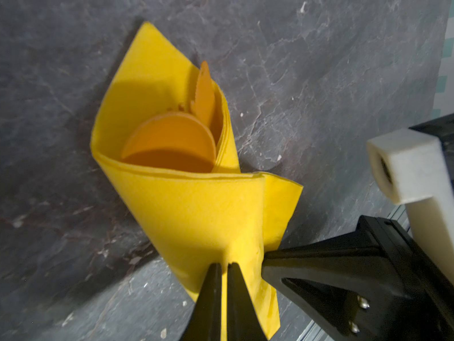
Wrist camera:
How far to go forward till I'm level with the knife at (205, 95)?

38mm.

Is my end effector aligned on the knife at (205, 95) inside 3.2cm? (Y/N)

N.

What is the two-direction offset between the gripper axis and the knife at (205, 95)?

8mm left / 74mm up.

